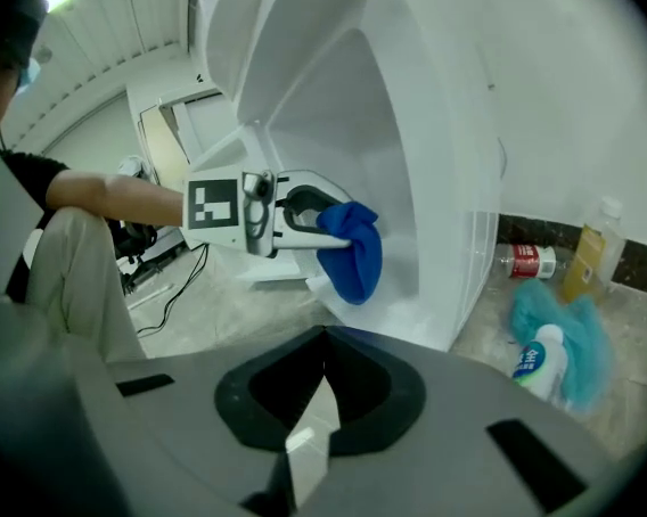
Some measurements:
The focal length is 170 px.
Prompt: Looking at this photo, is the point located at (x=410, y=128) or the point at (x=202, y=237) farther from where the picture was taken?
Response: the point at (x=202, y=237)

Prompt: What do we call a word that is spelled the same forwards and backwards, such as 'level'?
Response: It is called a palindrome.

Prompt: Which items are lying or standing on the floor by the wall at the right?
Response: Bottles and a teal plastic bag or cloth

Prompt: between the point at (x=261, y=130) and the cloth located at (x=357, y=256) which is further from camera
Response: the point at (x=261, y=130)

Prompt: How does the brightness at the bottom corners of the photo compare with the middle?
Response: The bottom corners are much darker than the middle.

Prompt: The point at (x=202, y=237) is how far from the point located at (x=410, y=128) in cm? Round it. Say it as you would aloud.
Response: twenty centimetres

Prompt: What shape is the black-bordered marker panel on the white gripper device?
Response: Square

